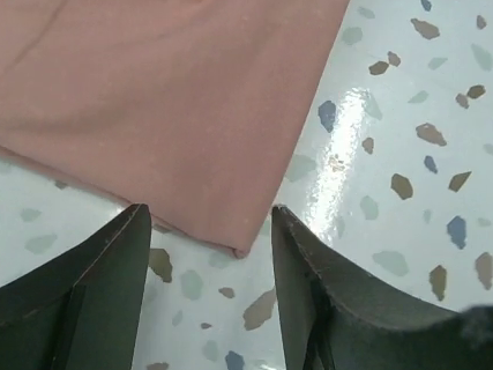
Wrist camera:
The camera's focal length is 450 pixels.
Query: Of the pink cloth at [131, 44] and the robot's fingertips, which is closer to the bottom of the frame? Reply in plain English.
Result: The robot's fingertips are nearer the bottom of the frame than the pink cloth at [131, 44].
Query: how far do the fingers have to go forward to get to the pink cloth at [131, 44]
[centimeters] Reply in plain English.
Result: The axial distance from the jaws to the pink cloth at [131, 44] is 13.8 centimeters.
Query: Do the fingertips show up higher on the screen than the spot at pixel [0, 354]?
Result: Yes.
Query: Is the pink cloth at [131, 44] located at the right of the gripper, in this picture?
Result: no
